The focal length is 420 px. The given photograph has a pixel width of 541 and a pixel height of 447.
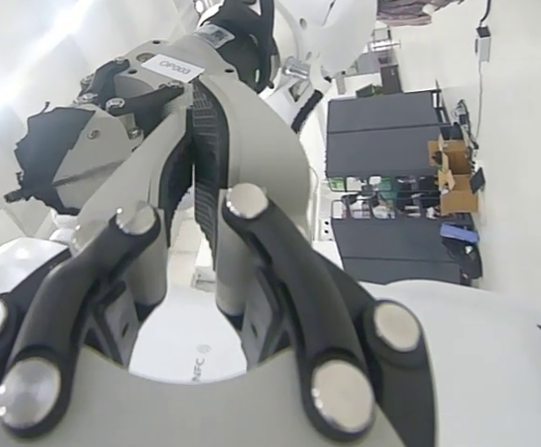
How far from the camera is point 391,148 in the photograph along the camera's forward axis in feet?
15.680

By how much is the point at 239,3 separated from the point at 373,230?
15.991 feet

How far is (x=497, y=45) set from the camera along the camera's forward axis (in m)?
2.903

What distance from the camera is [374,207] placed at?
193.87 inches

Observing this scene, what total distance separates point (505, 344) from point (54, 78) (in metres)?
5.347

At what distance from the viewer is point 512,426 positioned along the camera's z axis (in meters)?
0.310

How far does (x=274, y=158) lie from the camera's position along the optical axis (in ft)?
0.330

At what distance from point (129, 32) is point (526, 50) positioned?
491.2 cm

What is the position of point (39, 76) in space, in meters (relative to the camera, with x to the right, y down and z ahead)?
(-2.758, -1.685, 4.321)

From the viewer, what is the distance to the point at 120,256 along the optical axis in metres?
0.080

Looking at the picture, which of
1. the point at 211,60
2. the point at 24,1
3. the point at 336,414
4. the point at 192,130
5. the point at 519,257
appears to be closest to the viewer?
the point at 336,414

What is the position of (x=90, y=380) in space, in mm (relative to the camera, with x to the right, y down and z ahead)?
(-27, 22, 66)

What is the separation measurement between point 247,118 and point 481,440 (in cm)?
27.6

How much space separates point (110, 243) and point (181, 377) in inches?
12.20

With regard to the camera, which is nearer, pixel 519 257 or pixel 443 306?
pixel 443 306

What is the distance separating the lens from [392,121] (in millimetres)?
4758

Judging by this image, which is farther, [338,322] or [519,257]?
[519,257]

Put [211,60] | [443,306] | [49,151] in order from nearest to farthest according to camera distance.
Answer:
[49,151], [211,60], [443,306]

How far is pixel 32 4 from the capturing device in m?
3.983

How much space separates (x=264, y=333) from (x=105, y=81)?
0.178 meters

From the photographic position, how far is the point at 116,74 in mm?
213

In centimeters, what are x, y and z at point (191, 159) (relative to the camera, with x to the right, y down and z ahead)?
(-2.2, -1.8, 11.2)

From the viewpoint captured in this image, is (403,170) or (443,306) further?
(403,170)
